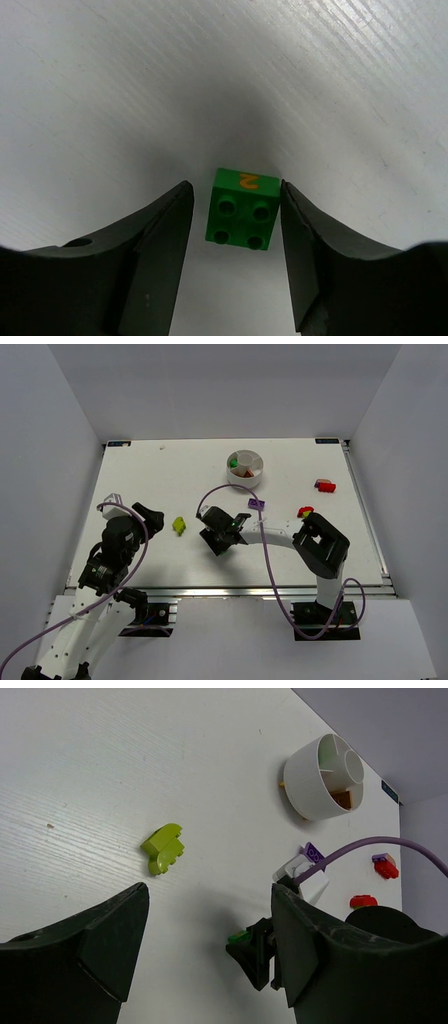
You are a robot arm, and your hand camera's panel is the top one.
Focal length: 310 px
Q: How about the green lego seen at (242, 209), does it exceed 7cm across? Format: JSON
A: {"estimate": false}
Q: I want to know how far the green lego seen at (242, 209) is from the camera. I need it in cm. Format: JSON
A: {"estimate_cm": 13.7}
